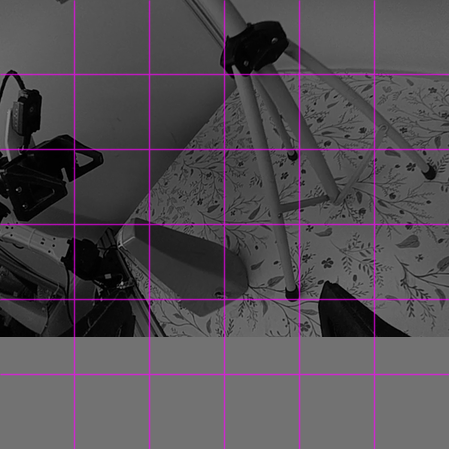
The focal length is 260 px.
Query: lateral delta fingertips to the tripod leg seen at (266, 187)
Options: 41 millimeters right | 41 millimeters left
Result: 41 millimeters right
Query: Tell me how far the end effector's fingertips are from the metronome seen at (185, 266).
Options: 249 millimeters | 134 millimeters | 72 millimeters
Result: 249 millimeters
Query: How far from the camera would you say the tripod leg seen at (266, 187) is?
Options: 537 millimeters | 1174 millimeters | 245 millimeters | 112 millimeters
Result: 245 millimeters
